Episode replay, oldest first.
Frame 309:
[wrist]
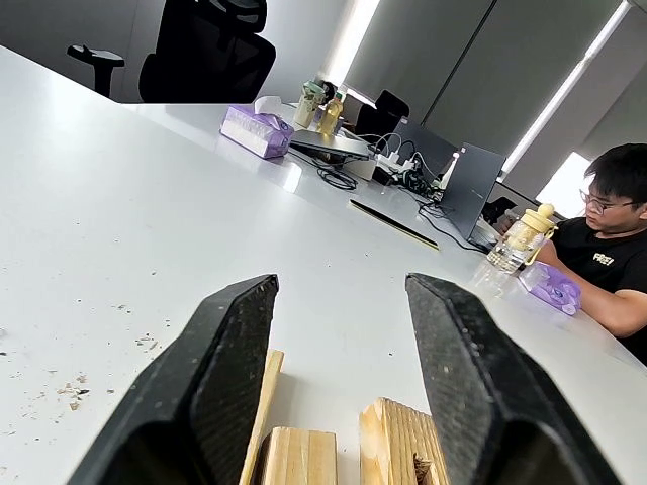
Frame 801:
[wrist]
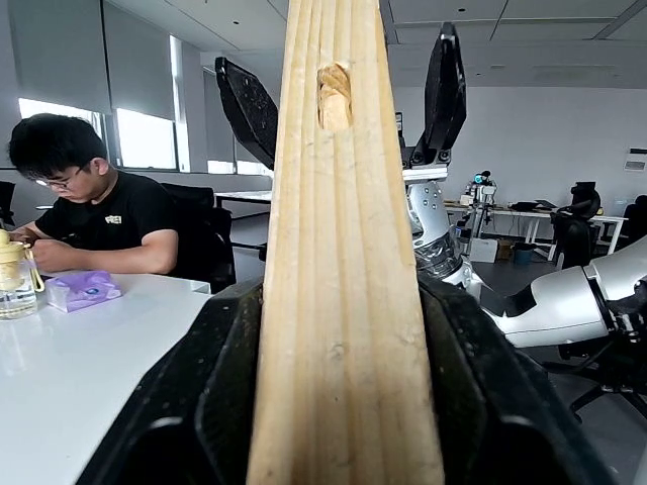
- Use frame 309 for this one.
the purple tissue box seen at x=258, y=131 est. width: 7 centimeters
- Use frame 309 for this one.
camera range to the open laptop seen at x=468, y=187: 93 centimeters
